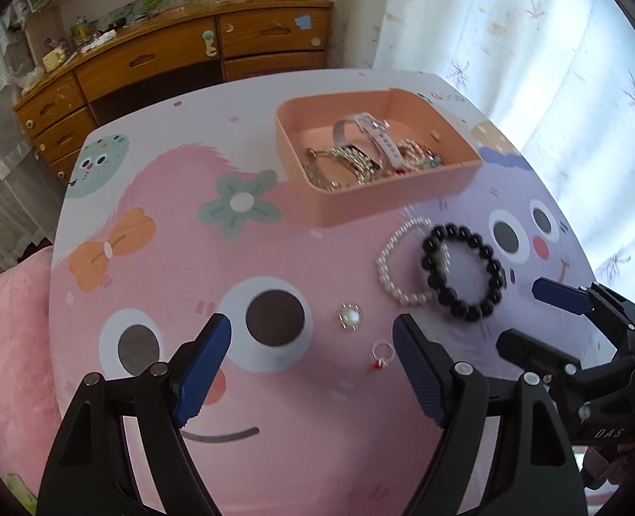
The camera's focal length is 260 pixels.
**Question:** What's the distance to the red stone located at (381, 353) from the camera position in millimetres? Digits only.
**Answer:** 172

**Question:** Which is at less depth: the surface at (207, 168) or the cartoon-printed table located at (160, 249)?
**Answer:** cartoon-printed table located at (160, 249)

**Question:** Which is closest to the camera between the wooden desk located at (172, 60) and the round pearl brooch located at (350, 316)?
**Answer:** round pearl brooch

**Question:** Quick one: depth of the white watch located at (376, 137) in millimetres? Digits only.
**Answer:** 192

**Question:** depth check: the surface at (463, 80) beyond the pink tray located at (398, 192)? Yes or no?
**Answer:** yes

